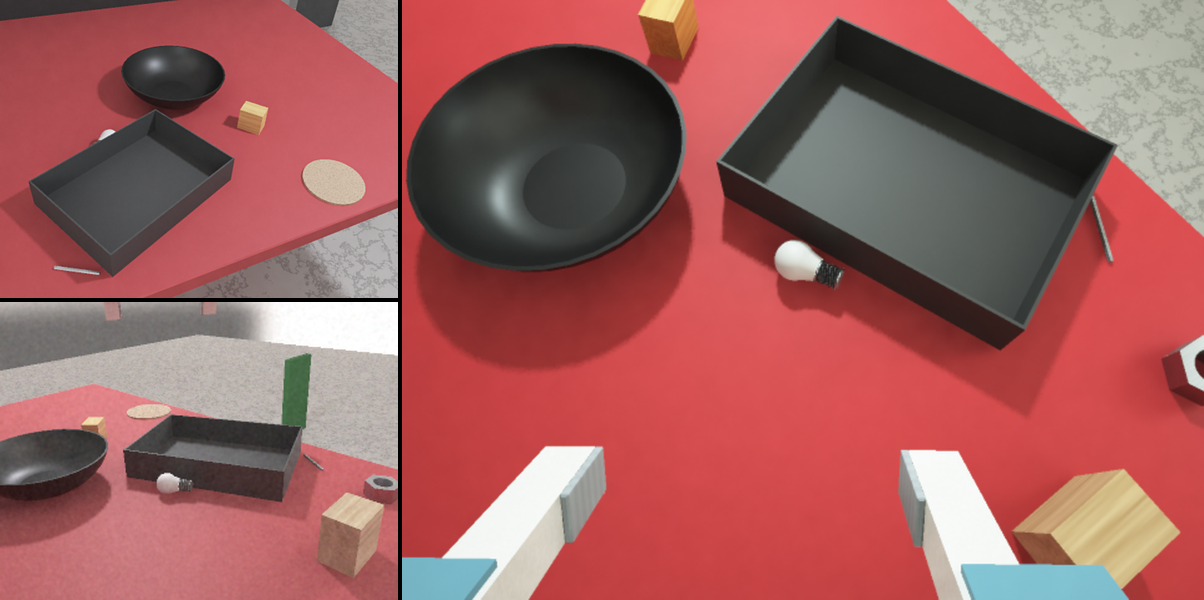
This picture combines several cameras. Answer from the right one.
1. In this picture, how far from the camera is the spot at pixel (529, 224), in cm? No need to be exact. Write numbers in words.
Forty-one centimetres
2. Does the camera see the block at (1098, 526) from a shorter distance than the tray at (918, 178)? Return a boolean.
True
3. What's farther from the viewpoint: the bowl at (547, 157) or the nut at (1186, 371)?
The bowl
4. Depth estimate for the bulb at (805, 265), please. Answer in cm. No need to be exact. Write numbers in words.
Thirty-eight centimetres
